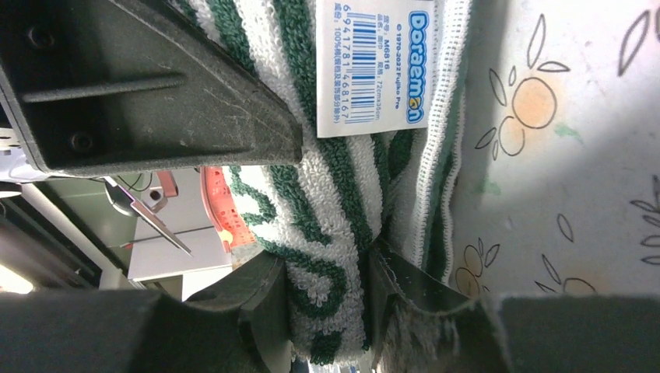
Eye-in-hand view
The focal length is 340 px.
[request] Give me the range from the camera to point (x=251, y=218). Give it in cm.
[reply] 11
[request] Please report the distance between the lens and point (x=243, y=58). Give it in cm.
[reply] 9
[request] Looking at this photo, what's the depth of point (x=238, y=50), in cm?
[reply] 9
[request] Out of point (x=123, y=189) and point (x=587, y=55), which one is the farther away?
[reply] point (x=123, y=189)
